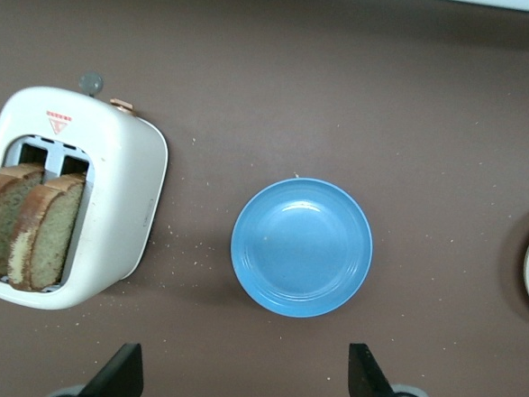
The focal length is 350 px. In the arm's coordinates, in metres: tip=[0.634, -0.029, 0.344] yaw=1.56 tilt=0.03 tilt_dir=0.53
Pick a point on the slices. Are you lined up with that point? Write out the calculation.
Slices: pixel (32, 228)
Where the gripper would land: (258, 235)
Error right in the picture: about -0.177 m
Error up in the picture: about 0.043 m
Picture right, in the arm's axes = (cos(yaw), sin(yaw)) = (cos(1.56), sin(1.56)) = (0.011, 1.000)
Picture up, in the arm's axes = (-sin(yaw), cos(yaw)) = (-1.000, 0.011)
Move = error right * picture right + error up * picture up = -0.177 * (0.011, 1.000) + 0.043 * (-1.000, 0.011) = (-0.045, -0.177) m
Goal = tip + move = (0.634, -0.029) + (-0.045, -0.177) = (0.589, -0.206) m
Length of the move = sqrt((-0.045)^2 + (-0.177)^2) = 0.183 m
Lined up (within 0.02 m)? 0.183 >= 0.02, so no
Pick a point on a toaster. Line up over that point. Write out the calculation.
Toaster: pixel (127, 192)
Where the gripper would land: (258, 235)
Error right in the picture: about -0.135 m
Error up in the picture: about 0.069 m
Picture right, in the arm's axes = (cos(yaw), sin(yaw)) = (cos(1.56), sin(1.56)) = (0.011, 1.000)
Picture up, in the arm's axes = (-sin(yaw), cos(yaw)) = (-1.000, 0.011)
Move = error right * picture right + error up * picture up = -0.135 * (0.011, 1.000) + 0.069 * (-1.000, 0.011) = (-0.070, -0.134) m
Goal = tip + move = (0.634, -0.029) + (-0.070, -0.134) = (0.564, -0.163) m
Length of the move = sqrt((-0.070)^2 + (-0.134)^2) = 0.151 m
Already lined up (within 0.02 m)? 0.151 >= 0.02, so no
